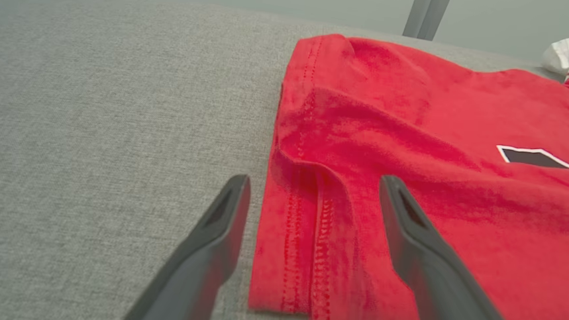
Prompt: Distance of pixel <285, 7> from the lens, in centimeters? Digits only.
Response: 62.5

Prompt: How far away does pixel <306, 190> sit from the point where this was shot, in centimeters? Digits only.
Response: 15.3

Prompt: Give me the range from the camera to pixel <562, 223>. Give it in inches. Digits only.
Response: 6.0

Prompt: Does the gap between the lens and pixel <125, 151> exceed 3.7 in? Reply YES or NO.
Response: YES.

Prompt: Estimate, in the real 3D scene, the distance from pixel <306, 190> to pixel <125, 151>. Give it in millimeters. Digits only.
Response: 95

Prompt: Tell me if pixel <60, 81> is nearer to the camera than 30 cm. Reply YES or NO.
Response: YES.

